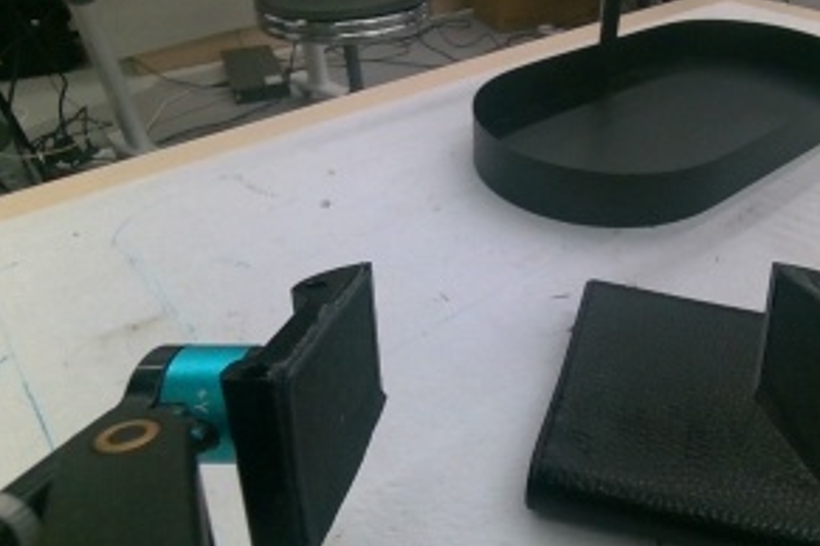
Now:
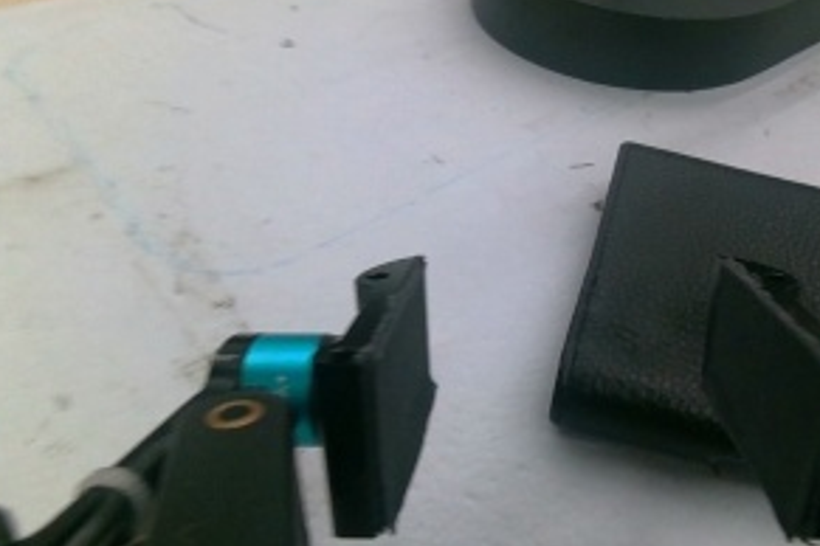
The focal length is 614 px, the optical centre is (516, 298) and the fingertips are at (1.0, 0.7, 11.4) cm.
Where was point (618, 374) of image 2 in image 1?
[575, 469]
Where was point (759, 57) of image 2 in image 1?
[714, 192]
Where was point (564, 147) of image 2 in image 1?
[547, 281]
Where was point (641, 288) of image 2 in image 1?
[596, 400]
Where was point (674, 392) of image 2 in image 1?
[619, 482]
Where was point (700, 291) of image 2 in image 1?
[644, 400]
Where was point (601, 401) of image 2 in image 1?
[564, 491]
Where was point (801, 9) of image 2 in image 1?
[754, 148]
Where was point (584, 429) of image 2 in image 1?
[555, 514]
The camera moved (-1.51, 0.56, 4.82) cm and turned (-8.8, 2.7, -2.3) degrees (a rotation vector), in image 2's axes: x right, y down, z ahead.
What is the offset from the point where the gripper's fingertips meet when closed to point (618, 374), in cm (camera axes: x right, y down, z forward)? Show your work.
In image 1: (575, 469)
Lens distortion: small
Corrected for the turn = (575, 469) rotated by (8.8, -2.7, 2.3) degrees = (540, 372)
Disparity in x = 540 − 618 = -78 px
Pixels from centre = 540 − 516 = 24 px
Depth = (focal length × move right − pixels from centre × move ahead) / disparity = (614 × (-1.51) − 24 × 4.82) / (-78) = (-927.14 − 115.68) / (-78) = -1042.82 / (-78) = 13.4 cm
Right of the camera = (x − centre x) × depth / focal length = (618 − 516) × 13.4 / 614 = 2.2 cm
Down from the camera = (y − centre y) × depth / focal length = (374 − 298) × 13.4 / 614 = 1.7 cm
Offset = (right, down, depth) − fingertips = (2.2, 1.7, 13.4) − (1.0, 0.7, 11.4) = (1.2, 1.0, 2.0) cm
Between the fingers? no
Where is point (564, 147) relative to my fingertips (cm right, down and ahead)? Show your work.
In image 1: (547, 281)
Lens distortion: small
Corrected for the turn = (547, 281) rotated by (8.8, -2.7, 2.3) degrees = (521, 186)
Disparity in x = 521 − 564 = -43 px
Pixels from centre = 521 − 516 = 5 px
Depth = (focal length × move right − pixels from centre × move ahead) / disparity = (614 × (-1.51) − 5 × 4.82) / (-43) = (-927.14 − 24.1) / (-43) = -951.24 / (-43) = 22.1 cm
Right of the camera = (x − centre x) × depth / focal length = (564 − 516) × 22.1 / 614 = 1.7 cm
Down from the camera = (y − centre y) × depth / focal length = (147 − 298) × 22.1 / 614 = -5.4 cm
Offset = (right, down, depth) − fingertips = (1.7, -5.4, 22.1) − (1.0, 0.7, 11.4) = (0.7, -6.1, 10.7) cm
Between the fingers? no
